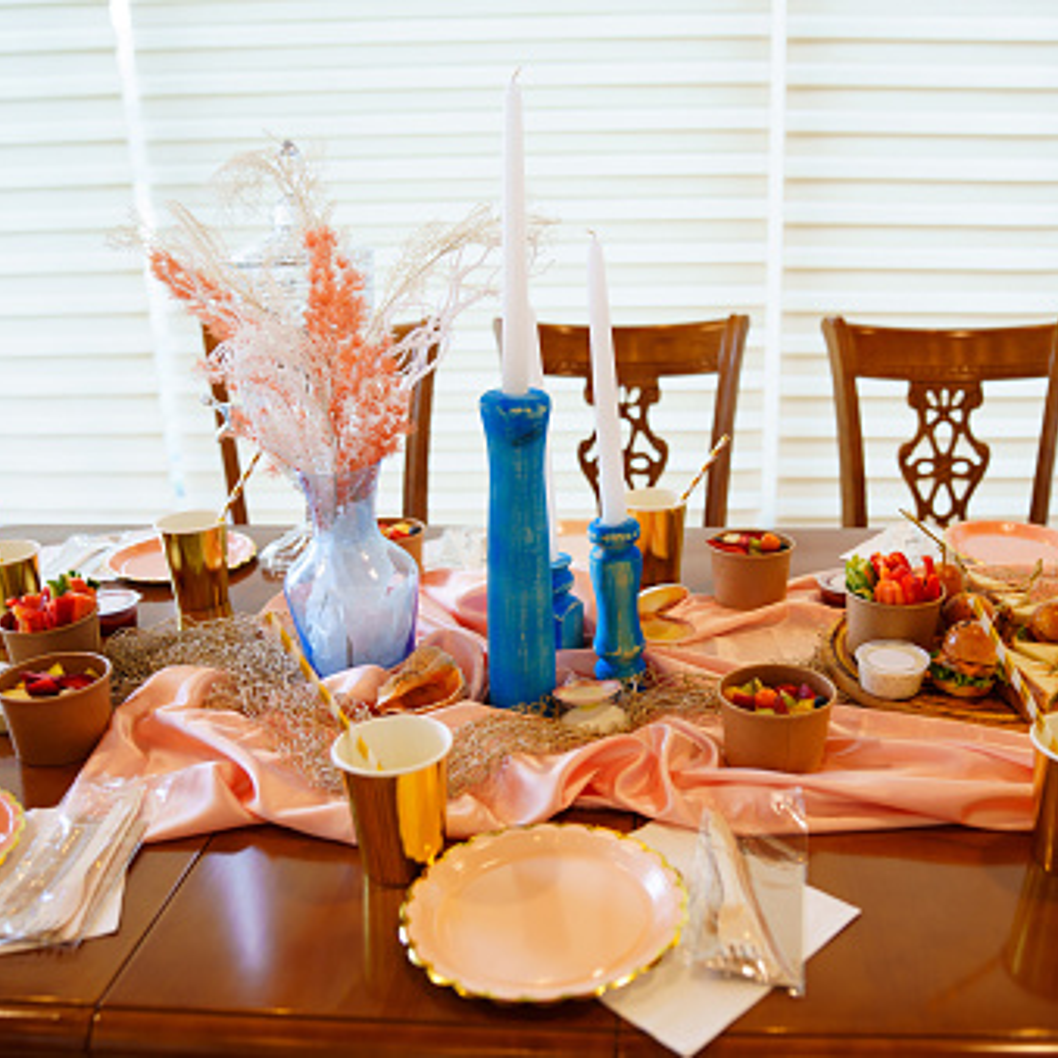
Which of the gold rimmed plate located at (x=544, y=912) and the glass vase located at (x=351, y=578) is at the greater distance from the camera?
the glass vase
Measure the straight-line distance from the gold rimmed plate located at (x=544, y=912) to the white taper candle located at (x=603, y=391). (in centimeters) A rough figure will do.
43 centimetres
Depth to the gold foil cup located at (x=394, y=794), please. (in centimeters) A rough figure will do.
90 centimetres
